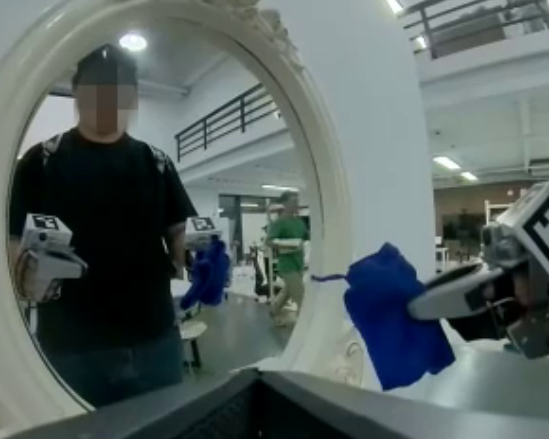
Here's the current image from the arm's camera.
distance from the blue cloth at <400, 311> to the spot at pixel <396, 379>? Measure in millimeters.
67 mm
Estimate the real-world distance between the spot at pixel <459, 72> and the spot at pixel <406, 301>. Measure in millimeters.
3062 mm
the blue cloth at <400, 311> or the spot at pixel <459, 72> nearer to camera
the blue cloth at <400, 311>
